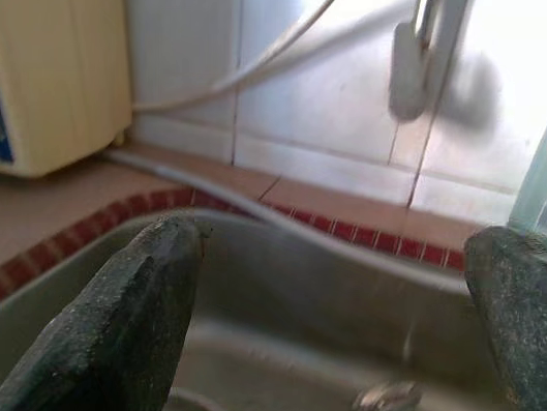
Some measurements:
front-most of point (160, 150), point (92, 95):
point (92, 95)
more distant of point (544, 342) / point (424, 270):
point (424, 270)
camera range gap point (236, 139) over point (264, 206) (cm):
7.1
additional distance the spoon at (383, 407) beyond point (141, 299) (cm):
29.5
